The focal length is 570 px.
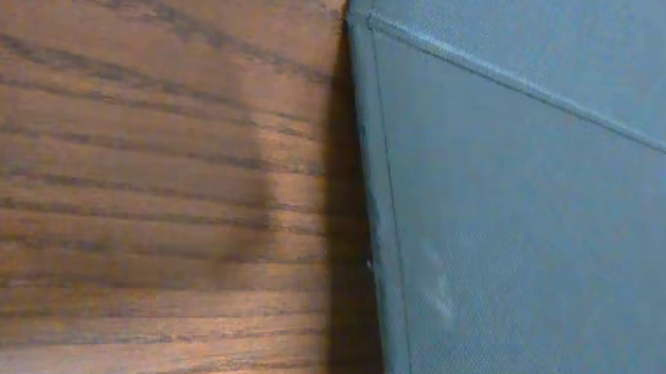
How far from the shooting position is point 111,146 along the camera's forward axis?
96mm

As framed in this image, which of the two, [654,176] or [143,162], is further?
[654,176]

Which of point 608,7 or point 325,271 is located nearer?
point 325,271

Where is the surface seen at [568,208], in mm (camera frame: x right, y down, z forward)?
(65, 6, 162)

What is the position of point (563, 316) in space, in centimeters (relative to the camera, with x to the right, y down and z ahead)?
(5.9, 3.3, 14.8)

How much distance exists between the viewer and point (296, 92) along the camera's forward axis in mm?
118

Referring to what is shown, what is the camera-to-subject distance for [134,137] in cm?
9.9

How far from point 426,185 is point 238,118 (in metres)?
0.044

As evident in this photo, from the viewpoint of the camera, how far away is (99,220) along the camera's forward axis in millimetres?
97

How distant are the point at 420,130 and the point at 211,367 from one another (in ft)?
0.224

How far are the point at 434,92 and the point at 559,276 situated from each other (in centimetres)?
6.0

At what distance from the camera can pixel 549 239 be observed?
0.152 m

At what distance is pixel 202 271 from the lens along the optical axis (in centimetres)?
11.1

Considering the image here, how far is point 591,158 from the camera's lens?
0.177 metres

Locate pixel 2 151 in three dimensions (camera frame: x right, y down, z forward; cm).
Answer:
(-5.2, -0.6, 8.6)

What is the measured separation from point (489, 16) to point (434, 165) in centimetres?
4.5

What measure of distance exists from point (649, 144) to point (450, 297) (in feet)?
0.422

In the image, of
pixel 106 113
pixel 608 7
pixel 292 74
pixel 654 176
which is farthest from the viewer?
pixel 654 176

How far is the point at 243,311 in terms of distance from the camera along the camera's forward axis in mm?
119

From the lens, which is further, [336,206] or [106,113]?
[336,206]

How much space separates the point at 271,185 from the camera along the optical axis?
0.118 metres

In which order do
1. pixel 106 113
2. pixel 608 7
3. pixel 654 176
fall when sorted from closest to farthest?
pixel 106 113, pixel 608 7, pixel 654 176
